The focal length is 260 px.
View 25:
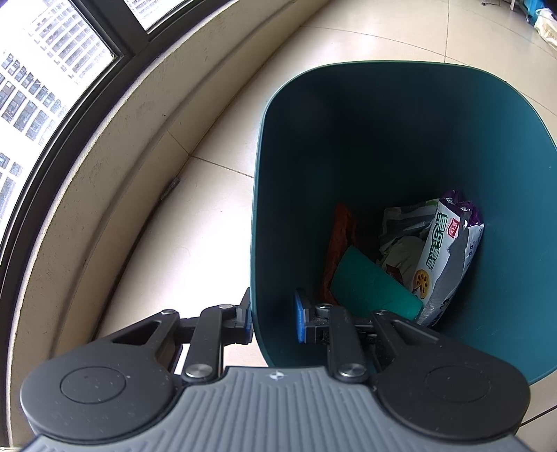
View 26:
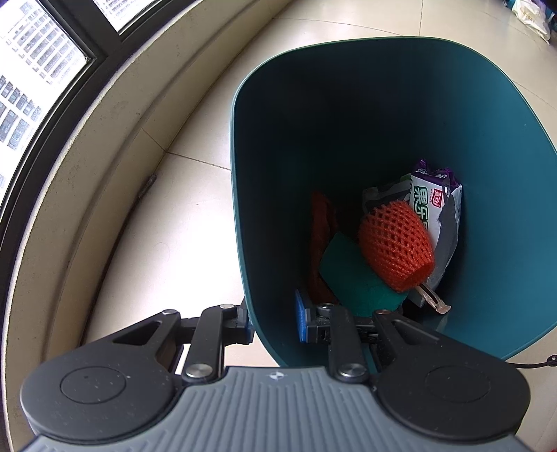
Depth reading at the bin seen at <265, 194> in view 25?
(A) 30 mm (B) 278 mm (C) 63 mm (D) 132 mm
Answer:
(D)
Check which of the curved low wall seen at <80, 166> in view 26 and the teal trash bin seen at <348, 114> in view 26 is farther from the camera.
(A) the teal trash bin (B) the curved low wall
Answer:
(B)
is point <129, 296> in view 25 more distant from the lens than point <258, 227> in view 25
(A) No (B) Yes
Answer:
(B)
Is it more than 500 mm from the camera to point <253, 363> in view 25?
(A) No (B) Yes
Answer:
(A)
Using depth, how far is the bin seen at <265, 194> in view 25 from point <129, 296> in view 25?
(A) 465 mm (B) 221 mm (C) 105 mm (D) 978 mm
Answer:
(A)
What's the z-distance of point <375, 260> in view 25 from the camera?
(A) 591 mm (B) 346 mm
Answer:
(B)
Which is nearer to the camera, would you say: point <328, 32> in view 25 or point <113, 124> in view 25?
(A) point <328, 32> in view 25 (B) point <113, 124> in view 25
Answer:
(B)
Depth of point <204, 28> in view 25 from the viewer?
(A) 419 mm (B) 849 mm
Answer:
(A)
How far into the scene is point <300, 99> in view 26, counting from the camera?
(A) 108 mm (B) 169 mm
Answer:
(B)
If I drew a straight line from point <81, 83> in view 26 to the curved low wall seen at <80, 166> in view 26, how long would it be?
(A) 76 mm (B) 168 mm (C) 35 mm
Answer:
(B)
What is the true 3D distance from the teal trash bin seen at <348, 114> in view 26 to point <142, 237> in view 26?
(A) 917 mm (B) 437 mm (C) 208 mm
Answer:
(B)
